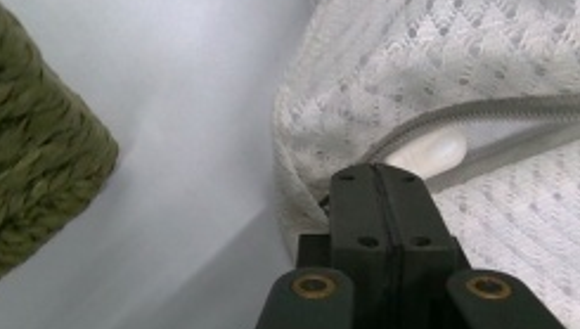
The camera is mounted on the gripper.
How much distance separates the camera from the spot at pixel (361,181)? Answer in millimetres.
about 95 mm
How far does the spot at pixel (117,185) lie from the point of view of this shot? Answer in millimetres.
about 115 mm
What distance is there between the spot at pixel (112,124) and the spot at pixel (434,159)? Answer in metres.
about 0.071 m
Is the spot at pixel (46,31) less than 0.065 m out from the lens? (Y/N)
N
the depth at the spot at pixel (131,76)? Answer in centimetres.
about 12.2 cm
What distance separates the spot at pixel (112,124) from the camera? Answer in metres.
about 0.119 m
